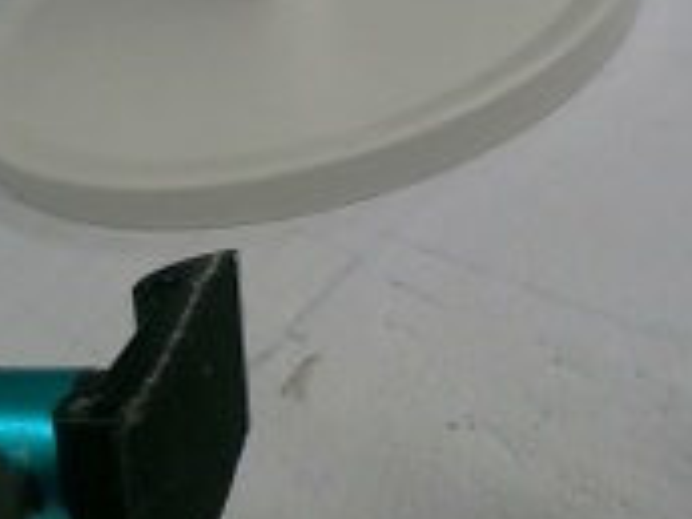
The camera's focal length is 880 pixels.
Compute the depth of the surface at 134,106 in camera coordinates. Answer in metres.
Estimated at 0.228 metres.
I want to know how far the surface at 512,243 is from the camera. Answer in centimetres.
It's about 17.8 centimetres away.
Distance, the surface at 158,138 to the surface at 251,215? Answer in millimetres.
I get 34 millimetres.
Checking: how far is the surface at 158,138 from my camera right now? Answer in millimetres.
Somewhere near 215 millimetres.
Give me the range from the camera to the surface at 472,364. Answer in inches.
Looks like 6.2 inches.
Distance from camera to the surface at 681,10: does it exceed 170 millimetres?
Yes.
